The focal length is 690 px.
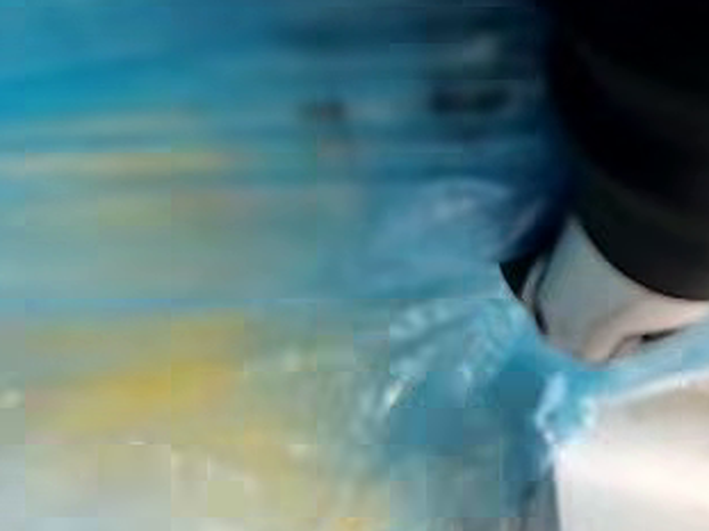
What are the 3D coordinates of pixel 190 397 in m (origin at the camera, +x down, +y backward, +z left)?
(0.028, -0.155, 0.034)

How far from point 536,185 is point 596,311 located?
0.089ft

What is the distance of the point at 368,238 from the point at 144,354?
0.054m

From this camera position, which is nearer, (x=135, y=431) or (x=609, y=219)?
(x=609, y=219)

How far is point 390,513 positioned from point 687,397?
72mm

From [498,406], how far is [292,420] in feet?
0.152

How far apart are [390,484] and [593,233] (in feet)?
0.304

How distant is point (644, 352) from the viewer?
0.367ft

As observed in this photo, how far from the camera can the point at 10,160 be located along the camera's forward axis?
0.408ft

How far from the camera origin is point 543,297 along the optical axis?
102mm

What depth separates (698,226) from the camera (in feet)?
0.224

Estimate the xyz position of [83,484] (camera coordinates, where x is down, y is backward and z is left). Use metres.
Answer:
(0.050, -0.169, 0.060)

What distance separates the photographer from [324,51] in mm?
107

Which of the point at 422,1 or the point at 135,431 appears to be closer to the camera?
the point at 422,1

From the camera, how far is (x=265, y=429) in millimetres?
156

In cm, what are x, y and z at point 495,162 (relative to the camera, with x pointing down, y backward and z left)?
(-1.7, -11.1, -2.3)

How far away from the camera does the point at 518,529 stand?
0.131m

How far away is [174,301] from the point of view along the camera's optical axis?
0.448ft

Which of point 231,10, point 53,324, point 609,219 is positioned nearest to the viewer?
point 609,219

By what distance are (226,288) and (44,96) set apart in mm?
41

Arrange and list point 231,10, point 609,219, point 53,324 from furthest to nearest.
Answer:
point 53,324 > point 231,10 > point 609,219

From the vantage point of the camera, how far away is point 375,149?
115 mm
